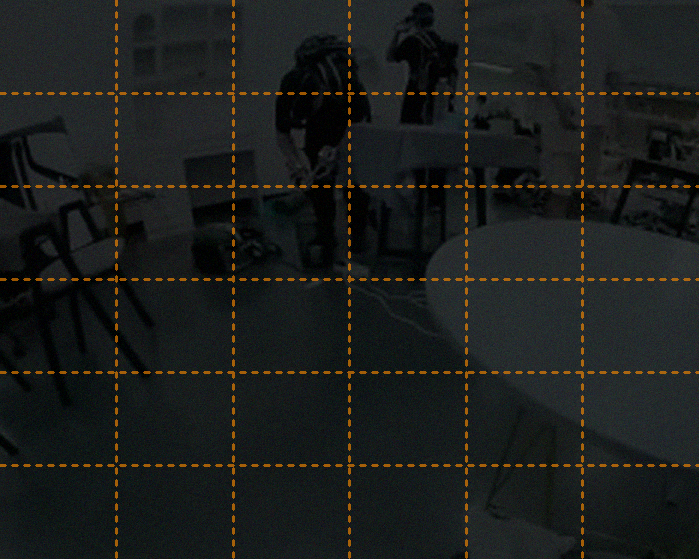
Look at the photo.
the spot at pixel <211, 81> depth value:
3.72 m
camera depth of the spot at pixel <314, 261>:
2.51 m
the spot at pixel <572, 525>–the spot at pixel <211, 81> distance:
4.32 m
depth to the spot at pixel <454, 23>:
6.15 m
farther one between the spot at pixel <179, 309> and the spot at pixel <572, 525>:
The spot at pixel <179, 309>
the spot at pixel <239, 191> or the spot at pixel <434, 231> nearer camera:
The spot at pixel <434, 231>
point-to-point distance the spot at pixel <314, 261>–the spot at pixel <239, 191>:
2.15 m
